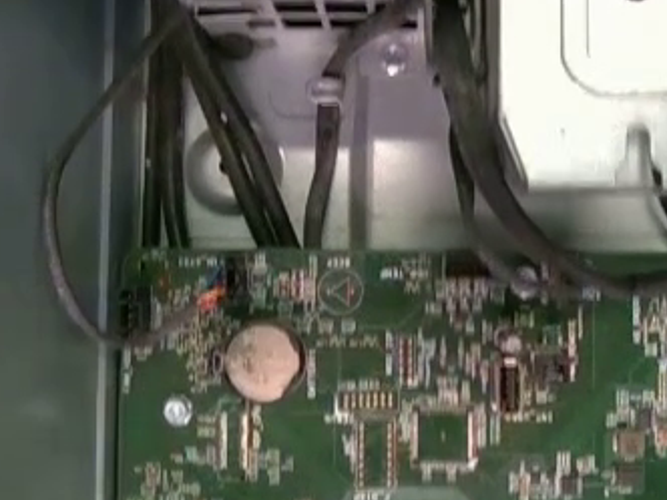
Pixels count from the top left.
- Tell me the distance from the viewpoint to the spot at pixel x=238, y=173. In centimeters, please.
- 23.2 cm
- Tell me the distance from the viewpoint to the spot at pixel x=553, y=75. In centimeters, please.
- 13.6 cm
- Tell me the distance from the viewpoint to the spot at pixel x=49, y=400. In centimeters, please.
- 19.0 cm
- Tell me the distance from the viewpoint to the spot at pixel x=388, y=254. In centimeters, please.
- 21.9 cm
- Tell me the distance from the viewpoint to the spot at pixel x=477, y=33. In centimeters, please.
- 15.4 cm
